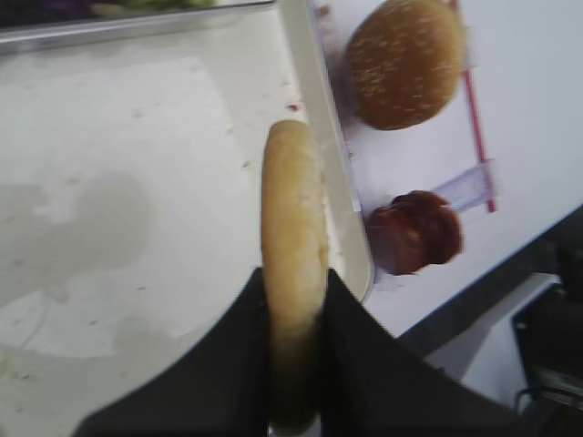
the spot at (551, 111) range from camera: 50.4 centimetres
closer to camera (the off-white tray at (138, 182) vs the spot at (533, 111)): the off-white tray at (138, 182)
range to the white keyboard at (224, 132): no white keyboard in this image
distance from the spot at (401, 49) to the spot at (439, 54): 2.4 centimetres
